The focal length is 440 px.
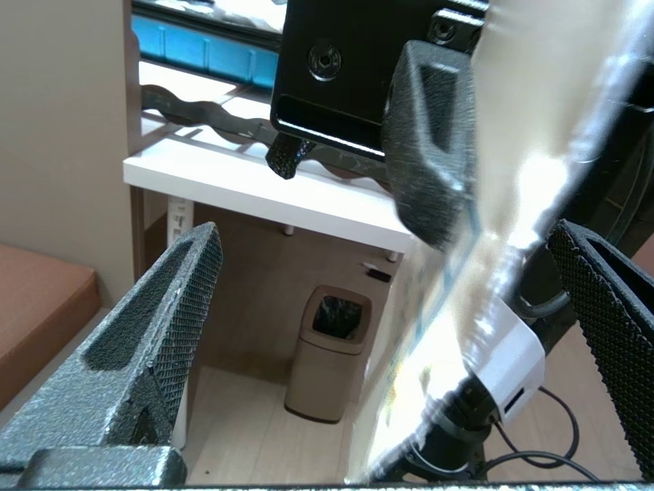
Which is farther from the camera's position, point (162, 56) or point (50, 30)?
point (162, 56)

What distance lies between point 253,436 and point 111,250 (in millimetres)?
602

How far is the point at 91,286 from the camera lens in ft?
2.398

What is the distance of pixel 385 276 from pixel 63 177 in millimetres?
1290

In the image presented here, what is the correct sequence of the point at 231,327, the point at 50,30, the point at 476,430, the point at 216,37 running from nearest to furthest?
the point at 476,430, the point at 50,30, the point at 216,37, the point at 231,327

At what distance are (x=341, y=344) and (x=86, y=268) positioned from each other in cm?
54.7

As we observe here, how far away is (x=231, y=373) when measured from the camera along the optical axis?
47.89 inches

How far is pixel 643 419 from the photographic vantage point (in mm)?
85

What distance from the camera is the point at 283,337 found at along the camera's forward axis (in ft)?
4.512

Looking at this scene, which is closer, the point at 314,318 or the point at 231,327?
the point at 314,318

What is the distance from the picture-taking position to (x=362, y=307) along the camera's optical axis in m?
1.140

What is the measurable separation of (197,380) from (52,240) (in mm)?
588

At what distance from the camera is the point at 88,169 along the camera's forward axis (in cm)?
65.7

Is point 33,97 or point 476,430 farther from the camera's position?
point 33,97

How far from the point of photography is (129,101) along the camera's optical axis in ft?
1.996

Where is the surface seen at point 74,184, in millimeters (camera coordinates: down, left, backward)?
(-90, 371, -673)

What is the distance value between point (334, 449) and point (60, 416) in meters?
1.135

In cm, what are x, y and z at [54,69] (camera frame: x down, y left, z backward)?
(-22.7, 35.2, -59.3)

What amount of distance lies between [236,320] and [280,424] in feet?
1.241

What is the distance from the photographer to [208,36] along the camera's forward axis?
97.3 cm

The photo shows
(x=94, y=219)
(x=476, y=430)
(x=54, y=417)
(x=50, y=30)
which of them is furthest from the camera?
(x=94, y=219)

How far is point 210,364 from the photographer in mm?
1227

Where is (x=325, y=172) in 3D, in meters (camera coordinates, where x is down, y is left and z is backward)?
(-0.118, 0.001, -0.727)
